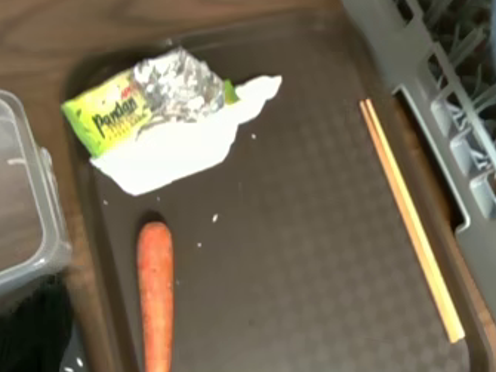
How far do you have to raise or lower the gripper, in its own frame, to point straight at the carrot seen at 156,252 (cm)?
down: 18.5 cm

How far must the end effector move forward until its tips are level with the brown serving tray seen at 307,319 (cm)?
22.8 cm

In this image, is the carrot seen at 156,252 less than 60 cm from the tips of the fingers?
yes

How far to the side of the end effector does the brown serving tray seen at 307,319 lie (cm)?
right: 0.6 cm

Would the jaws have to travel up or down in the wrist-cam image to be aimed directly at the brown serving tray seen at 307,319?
down

